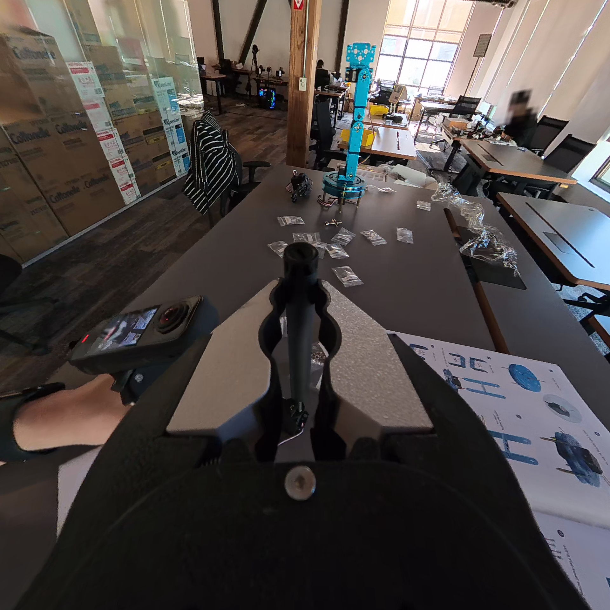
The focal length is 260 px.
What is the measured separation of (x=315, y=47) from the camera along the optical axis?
9.737 feet

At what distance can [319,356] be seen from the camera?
365 mm

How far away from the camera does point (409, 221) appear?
70.8 cm

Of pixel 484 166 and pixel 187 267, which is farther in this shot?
pixel 484 166

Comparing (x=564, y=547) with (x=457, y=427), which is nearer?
(x=457, y=427)

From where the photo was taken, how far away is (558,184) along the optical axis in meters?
2.395

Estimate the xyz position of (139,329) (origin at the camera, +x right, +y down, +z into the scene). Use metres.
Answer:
(-0.114, 0.017, 0.176)

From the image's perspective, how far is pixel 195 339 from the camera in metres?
0.158

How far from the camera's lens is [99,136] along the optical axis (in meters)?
2.353

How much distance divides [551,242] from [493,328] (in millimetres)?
1656

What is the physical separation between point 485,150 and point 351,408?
3.845 meters

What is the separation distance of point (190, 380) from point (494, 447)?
81mm

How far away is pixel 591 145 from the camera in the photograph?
235.6 centimetres

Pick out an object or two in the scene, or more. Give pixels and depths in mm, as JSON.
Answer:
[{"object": "servo", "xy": [297, 417], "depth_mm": 259}]

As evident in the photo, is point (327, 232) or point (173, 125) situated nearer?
point (327, 232)

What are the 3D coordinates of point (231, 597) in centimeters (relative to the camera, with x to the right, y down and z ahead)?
(-1.1, 4.3, 3.8)

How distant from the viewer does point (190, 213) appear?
2809 mm

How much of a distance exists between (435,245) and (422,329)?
11.90 inches
